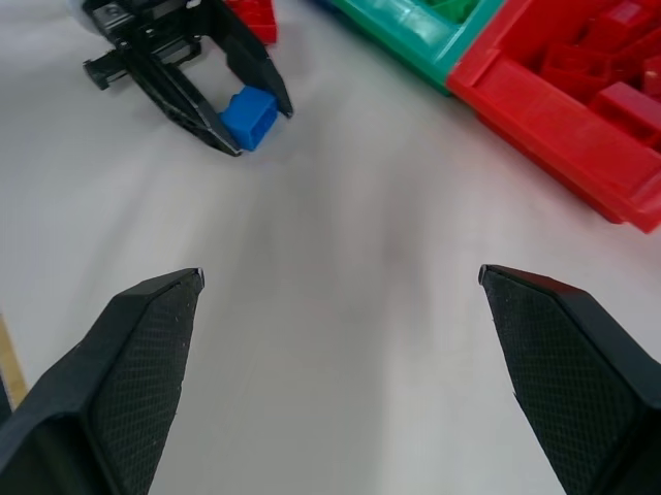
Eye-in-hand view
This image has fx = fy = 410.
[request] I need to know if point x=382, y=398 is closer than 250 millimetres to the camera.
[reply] Yes.
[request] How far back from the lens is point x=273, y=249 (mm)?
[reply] The depth is 189 millimetres.
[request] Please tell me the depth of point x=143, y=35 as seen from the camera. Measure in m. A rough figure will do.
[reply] That's 0.20 metres.
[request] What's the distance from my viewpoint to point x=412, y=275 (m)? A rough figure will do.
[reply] I'd estimate 0.19 metres.
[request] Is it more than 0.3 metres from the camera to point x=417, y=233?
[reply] No.
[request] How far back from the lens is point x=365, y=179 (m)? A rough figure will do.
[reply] Close to 0.21 metres.
